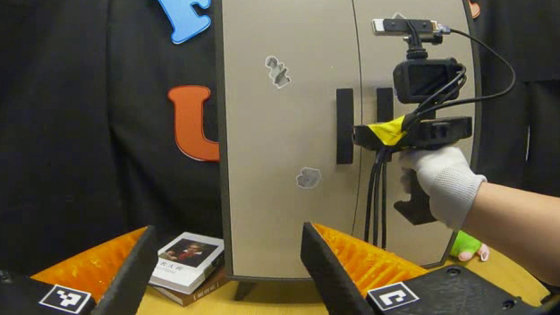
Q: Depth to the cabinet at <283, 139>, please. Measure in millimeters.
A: 507 millimeters or so.
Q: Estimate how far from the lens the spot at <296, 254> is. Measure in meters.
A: Around 0.591 meters.
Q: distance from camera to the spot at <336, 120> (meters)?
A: The camera is 0.468 meters from the spot at <336, 120>.
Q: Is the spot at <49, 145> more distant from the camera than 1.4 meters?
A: No.
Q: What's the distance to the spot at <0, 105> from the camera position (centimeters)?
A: It's roughly 45.7 centimeters from the lens.
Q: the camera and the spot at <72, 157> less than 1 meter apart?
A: Yes.
